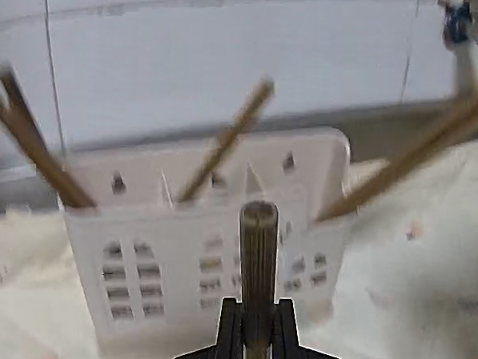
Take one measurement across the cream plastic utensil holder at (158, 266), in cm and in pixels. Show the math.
Real size ≈ 18.4 cm
Edge pixels: (73, 251), (351, 223)
Size in the image = √((351 - 73)² + (251 - 223)²) = 279 px
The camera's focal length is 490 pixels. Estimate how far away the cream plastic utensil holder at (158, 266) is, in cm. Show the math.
Depth = focal length × real size / size in the image = 490 × 18.4 / 279 = 32.3 cm
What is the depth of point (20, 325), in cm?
35.1
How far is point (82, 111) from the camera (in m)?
0.371
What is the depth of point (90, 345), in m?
0.350
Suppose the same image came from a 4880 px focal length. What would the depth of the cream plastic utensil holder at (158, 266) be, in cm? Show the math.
Depth = focal length × real size / size in the image = 4880 × 18.4 / 279 = 321.8 cm
